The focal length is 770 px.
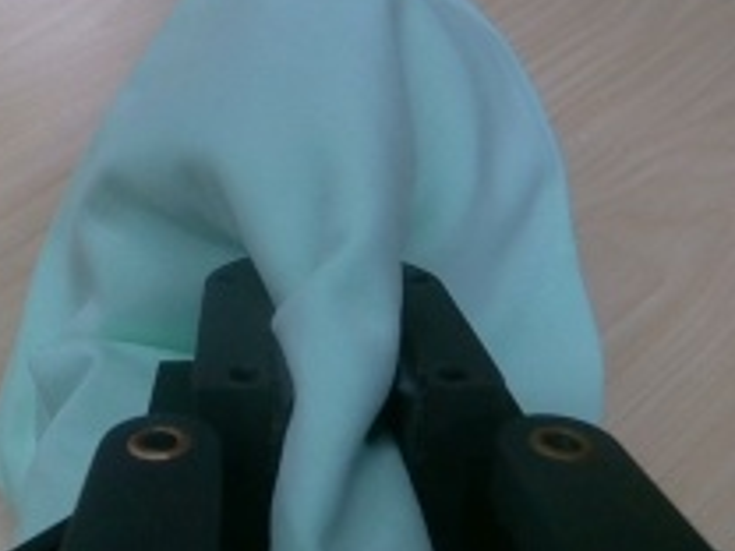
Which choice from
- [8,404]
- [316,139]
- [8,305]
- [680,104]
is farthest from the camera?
[680,104]

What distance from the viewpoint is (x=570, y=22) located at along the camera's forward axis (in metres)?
0.28

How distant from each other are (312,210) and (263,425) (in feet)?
0.10

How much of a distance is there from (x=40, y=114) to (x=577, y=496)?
224 mm

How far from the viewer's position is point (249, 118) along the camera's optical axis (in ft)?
0.35

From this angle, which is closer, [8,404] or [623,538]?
[623,538]

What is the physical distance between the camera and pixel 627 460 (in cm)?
7.4

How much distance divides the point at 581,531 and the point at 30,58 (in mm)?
249

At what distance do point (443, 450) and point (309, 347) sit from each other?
18mm

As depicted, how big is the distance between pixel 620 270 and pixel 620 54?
0.09 metres

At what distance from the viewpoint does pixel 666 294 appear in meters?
0.23

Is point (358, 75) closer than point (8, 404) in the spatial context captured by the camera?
Yes

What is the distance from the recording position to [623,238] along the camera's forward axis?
0.24 metres

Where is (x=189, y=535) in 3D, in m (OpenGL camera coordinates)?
(-0.014, -0.020, -0.059)

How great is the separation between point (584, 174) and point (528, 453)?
190mm

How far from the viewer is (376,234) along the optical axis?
3.69 inches

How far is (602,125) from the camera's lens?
0.26 m

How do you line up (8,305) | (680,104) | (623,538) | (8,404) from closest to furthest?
(623,538) → (8,404) → (8,305) → (680,104)

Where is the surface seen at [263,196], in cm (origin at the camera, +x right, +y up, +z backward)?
(-1.3, 1.0, -9.6)

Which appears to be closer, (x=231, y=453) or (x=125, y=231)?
(x=231, y=453)

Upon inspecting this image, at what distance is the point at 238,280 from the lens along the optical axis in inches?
3.83

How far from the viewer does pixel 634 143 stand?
259 mm

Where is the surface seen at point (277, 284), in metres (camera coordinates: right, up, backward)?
(-0.011, -0.001, -0.092)
